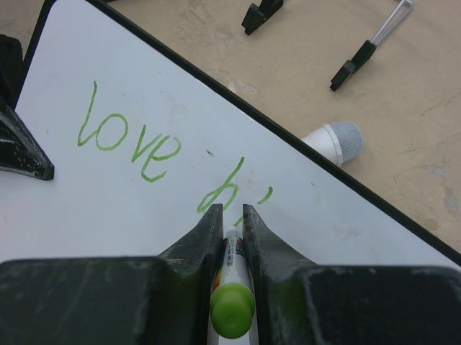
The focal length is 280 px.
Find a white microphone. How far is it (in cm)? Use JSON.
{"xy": [338, 141], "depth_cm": 29.5}
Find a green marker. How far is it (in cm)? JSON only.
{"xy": [233, 300], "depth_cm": 7.2}
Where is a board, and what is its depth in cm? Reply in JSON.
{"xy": [149, 143], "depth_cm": 19.3}
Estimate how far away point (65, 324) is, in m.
0.030
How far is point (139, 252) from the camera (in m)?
0.208
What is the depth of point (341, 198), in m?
0.167
